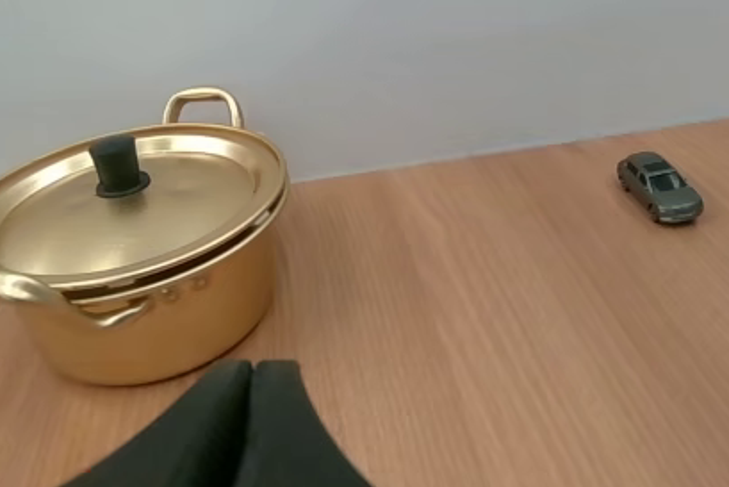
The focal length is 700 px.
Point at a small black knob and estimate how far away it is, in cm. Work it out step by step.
Position in the image: (123, 179)
Edges: (114, 135), (124, 195)
Size in the image = sqrt((124 - 114)^2 + (195 - 135)^2) = 61 px
True size ≈ 3.0 cm
Depth = focal length * true size / size in the image = 700 * 3.0 / 61 = 34.4 cm
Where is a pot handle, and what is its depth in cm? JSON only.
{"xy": [189, 95], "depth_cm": 43.0}
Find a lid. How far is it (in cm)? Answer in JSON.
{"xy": [111, 211], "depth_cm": 33.0}
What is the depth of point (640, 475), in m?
0.26
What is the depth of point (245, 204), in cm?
33.2
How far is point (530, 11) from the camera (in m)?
0.46
